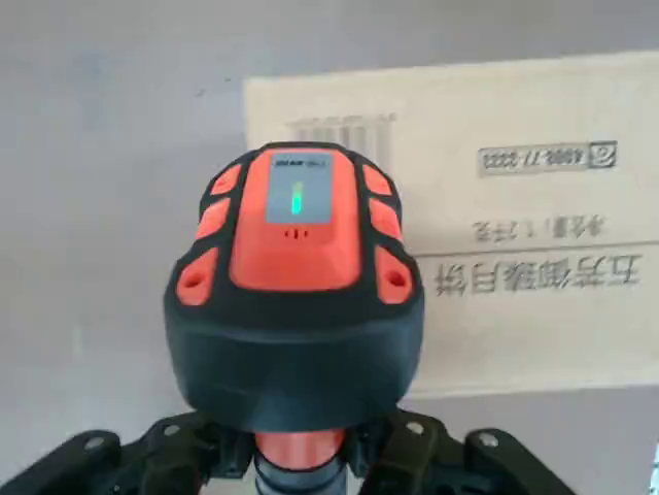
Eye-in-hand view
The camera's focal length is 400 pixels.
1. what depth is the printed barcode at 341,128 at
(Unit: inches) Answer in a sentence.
Relative to the camera, the printed barcode at 341,128 sits at a depth of 8.7 inches.
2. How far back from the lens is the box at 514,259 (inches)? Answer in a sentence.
In this image, the depth of the box at 514,259 is roughly 9.2 inches.
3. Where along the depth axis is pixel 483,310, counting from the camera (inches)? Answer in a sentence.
In camera coordinates, pixel 483,310 has a depth of 9.5 inches.
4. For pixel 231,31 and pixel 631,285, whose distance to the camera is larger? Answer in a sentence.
For pixel 231,31 versus pixel 631,285, the deeper object is pixel 231,31.
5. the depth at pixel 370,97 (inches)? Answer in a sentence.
The distance between the lens and pixel 370,97 is 8.6 inches.
